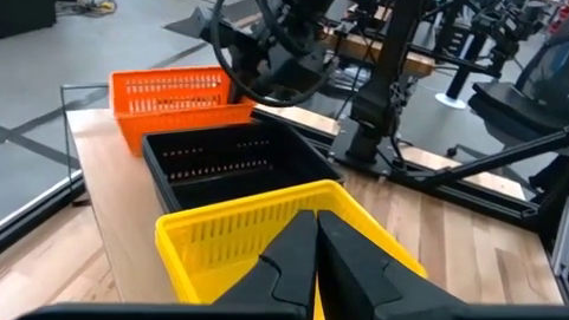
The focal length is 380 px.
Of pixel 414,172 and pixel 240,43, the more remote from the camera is pixel 414,172.
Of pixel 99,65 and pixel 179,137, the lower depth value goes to pixel 179,137.
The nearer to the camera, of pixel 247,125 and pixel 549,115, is pixel 247,125.
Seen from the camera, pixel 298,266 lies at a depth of 70 mm.
